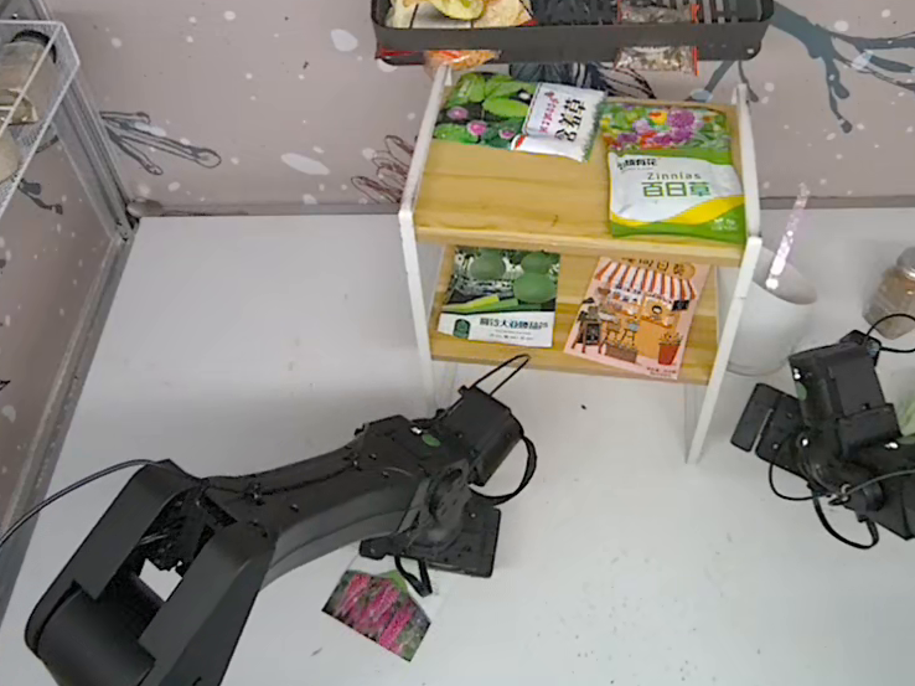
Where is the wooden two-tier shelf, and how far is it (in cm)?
(565, 232), 75.5 cm
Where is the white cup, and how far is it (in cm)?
(796, 285), 102.8 cm
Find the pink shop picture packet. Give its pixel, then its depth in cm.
(641, 314), 91.2 cm
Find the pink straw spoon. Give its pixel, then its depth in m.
(779, 261), 1.035 m
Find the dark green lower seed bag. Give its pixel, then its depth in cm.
(508, 298), 93.0 cm
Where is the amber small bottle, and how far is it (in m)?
(904, 289), 1.035 m
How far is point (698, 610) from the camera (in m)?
0.882
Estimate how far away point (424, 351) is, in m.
0.883
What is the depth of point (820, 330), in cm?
109.9
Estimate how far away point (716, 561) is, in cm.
91.6
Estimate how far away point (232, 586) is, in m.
0.465
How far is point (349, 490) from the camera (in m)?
0.605
